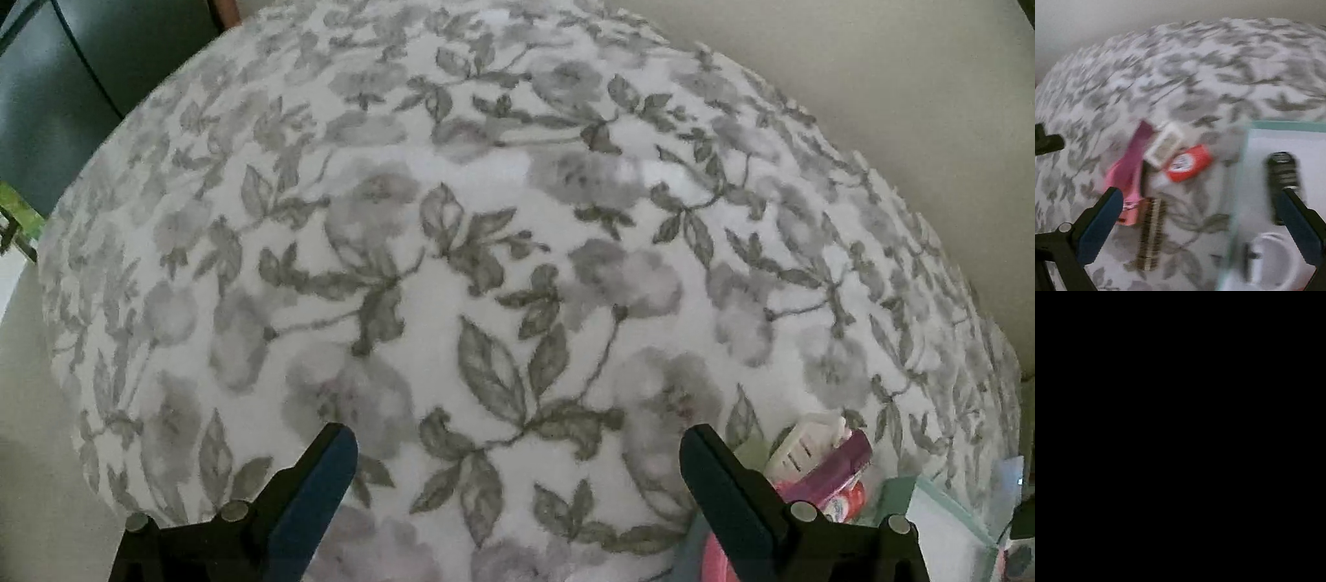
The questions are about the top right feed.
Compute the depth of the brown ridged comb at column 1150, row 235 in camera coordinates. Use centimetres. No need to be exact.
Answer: about 16 centimetres
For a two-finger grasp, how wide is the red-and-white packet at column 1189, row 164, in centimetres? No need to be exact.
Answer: about 3 centimetres
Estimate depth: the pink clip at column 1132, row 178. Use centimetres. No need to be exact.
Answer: about 18 centimetres
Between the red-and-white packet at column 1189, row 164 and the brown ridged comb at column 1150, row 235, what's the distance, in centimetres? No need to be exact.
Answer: about 8 centimetres
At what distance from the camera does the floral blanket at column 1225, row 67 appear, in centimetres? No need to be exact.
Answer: about 28 centimetres
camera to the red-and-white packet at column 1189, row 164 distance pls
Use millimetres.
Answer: about 192 millimetres
